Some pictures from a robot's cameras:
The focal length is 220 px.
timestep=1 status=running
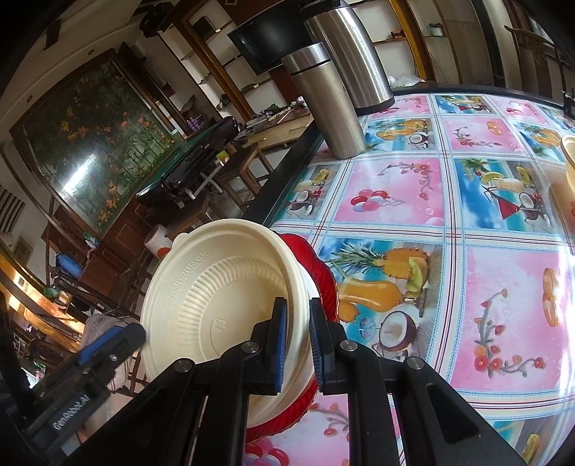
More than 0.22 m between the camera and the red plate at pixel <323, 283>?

no

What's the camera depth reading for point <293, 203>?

0.31 m

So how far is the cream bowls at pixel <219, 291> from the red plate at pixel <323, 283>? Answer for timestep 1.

0.09 m

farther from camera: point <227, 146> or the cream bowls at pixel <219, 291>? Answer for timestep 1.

point <227, 146>

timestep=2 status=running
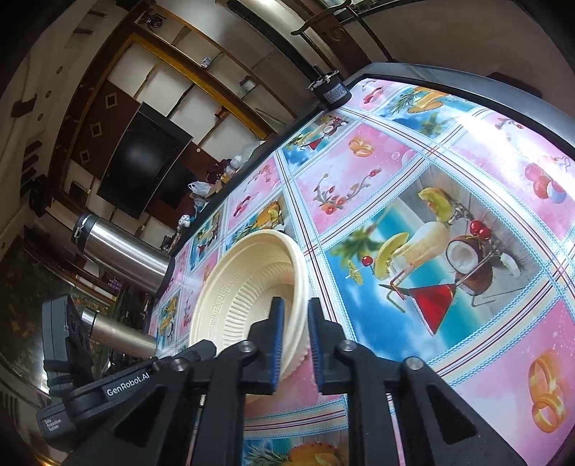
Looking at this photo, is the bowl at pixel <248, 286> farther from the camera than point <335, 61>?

no

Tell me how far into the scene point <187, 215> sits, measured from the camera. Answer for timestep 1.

1.35 m

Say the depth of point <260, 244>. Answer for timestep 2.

0.19 m

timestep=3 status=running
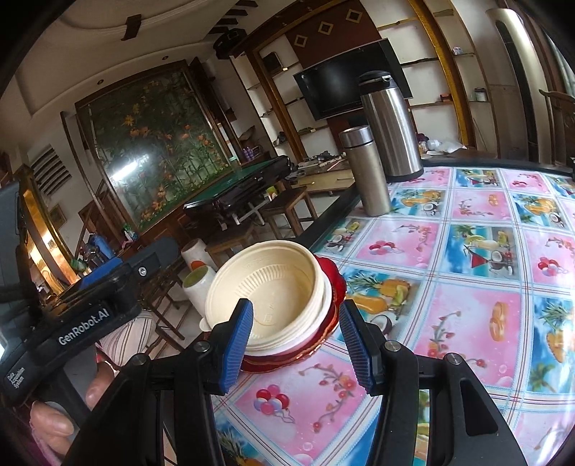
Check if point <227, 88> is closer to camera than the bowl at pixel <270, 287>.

no

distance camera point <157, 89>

2.12 m

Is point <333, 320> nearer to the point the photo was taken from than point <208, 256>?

yes

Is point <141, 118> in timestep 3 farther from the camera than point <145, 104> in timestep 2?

yes

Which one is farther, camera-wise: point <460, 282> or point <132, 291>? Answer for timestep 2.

point <132, 291>

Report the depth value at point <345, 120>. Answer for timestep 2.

0.30 m

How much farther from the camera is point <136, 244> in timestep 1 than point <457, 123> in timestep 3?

0.71 m

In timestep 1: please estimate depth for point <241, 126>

2.58 m

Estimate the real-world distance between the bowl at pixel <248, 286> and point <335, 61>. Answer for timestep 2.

1.52 m

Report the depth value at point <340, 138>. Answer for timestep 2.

0.28 m

